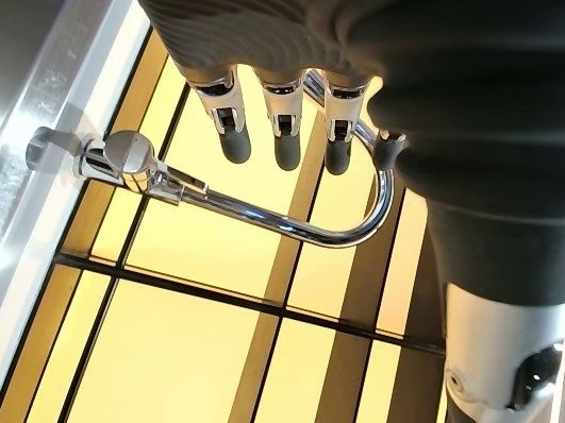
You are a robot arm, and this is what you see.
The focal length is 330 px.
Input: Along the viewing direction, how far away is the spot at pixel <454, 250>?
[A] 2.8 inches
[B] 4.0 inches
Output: A
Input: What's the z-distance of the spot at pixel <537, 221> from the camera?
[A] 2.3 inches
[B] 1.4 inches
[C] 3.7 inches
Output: A
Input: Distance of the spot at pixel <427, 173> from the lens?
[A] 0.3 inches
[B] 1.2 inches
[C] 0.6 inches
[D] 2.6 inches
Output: D
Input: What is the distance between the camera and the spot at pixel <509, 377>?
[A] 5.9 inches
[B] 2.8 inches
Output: B
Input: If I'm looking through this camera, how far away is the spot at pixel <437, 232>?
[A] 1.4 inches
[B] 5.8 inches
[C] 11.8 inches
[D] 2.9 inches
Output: D
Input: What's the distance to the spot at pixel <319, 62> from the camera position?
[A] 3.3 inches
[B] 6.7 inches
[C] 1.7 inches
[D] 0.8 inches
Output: A
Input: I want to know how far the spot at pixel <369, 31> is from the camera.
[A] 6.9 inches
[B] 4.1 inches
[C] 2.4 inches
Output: C
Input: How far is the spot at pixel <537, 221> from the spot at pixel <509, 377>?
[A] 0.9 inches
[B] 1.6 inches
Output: B
